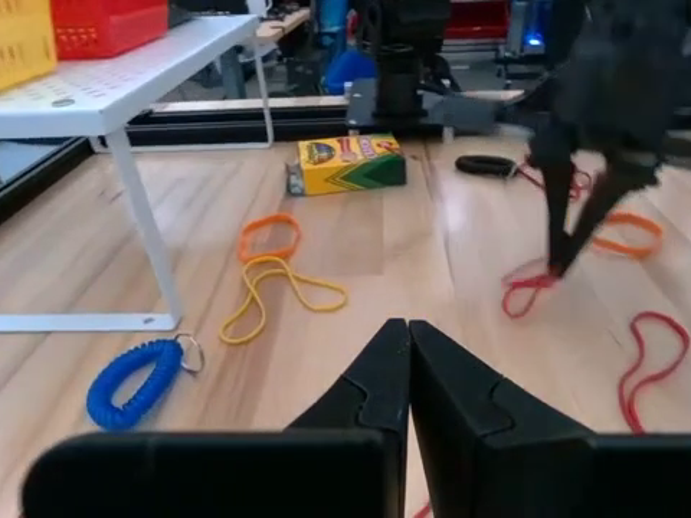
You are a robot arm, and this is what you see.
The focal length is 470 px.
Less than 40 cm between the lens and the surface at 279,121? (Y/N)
N.

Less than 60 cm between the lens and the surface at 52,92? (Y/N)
Y.

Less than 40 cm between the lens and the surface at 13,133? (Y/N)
Y.

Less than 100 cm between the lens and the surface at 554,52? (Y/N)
N.

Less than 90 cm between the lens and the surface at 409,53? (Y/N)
Y.

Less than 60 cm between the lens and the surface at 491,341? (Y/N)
Y.

